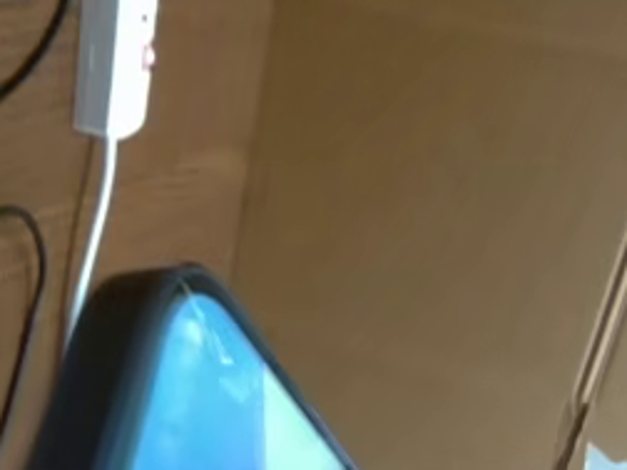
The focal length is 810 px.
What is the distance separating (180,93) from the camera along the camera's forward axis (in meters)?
0.67

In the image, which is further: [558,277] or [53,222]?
[558,277]

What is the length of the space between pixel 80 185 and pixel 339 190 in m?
0.45

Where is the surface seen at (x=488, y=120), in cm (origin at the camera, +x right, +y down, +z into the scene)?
(18.9, -12.2, 88.1)

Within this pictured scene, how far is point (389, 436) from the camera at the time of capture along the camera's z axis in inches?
38.98

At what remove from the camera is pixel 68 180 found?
50.0 cm

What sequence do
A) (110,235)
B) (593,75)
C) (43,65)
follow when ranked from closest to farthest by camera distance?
(43,65), (110,235), (593,75)

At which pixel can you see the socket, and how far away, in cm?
[120,21], 47.0 cm

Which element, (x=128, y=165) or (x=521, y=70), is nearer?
(x=128, y=165)

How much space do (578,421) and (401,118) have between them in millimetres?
412

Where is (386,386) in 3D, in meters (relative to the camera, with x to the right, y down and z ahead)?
(0.089, 0.185, 0.974)

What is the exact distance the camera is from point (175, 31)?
62.4 cm

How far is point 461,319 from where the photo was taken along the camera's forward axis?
3.073ft

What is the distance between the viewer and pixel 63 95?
0.47 metres

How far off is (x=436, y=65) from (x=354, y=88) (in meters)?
0.09

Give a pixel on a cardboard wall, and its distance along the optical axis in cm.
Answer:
(518, 220), 89.9 cm

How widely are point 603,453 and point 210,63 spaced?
2.098ft

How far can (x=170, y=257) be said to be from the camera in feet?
2.38

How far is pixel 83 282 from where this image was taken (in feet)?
1.75
